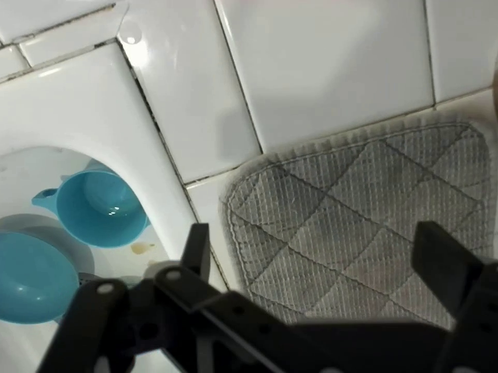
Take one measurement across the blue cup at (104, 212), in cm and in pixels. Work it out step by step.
Real span ≈ 9.8 cm
Endpoints: (64, 180), (136, 238)
Apparent span = √((136 - 64)² + (238 - 180)²) = 92 px
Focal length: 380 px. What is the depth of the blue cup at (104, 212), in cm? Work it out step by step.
Depth = focal length × real span / apparent span = 380 × 9.8 / 92 = 40.5 cm
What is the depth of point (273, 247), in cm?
26.3
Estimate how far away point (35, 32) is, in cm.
20.7
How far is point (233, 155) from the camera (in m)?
0.244
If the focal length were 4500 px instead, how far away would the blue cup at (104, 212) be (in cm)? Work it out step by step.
Depth = focal length × real span / apparent span = 4500 × 9.8 / 92 = 479.3 cm
